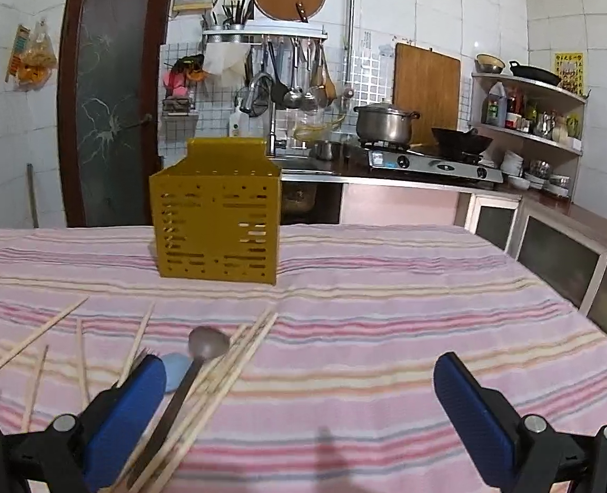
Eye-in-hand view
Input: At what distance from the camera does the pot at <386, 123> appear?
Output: ~1.239 m
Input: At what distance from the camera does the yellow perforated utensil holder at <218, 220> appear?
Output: ~0.358 m
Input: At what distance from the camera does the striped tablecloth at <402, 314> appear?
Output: ~0.329 m
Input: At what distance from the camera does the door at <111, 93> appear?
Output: ~1.350 m
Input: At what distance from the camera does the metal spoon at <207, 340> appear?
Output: ~0.259 m
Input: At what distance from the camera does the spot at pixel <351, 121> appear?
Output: ~1.583 m
